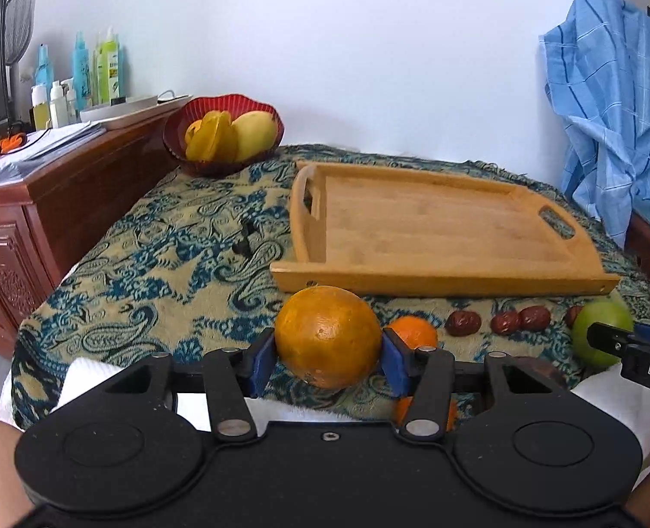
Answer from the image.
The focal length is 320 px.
camera to point (458, 243) distance pls
A: 174 millimeters B: 576 millimeters C: 317 millimeters D: 96 millimeters
Answer: C
what is distance of point (262, 153) to the camera
A: 491 millimeters B: 330 millimeters C: 221 millimeters
Answer: A
Can you estimate how far point (343, 212) is from point (554, 66)?
A: 1244 millimeters B: 394 millimeters C: 700 millimeters
Answer: C
In this picture, how far from the camera is point (247, 215)?
A: 121 millimeters B: 247 millimeters C: 173 millimeters D: 353 millimeters
Answer: D
Given point (191, 159) and point (450, 125), return the one farther from the camera.
A: point (191, 159) B: point (450, 125)
Answer: B
